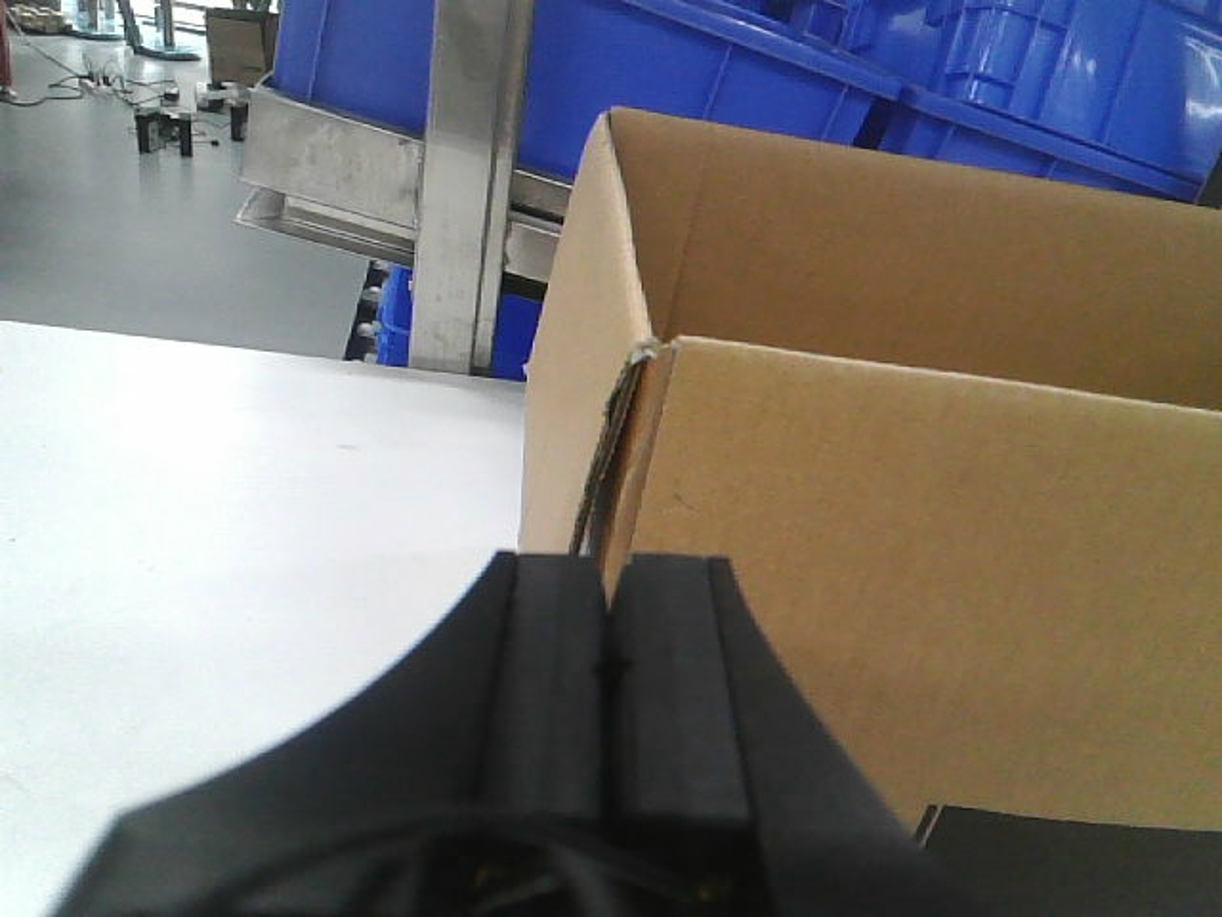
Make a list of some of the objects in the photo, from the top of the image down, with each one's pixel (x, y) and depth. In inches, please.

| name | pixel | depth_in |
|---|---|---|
| blue plastic bin | [713, 60] | 29.1 |
| blue plastic bin | [1138, 79] | 33.1 |
| blue plastic bin | [928, 125] | 31.8 |
| brown cardboard box | [951, 436] | 8.9 |

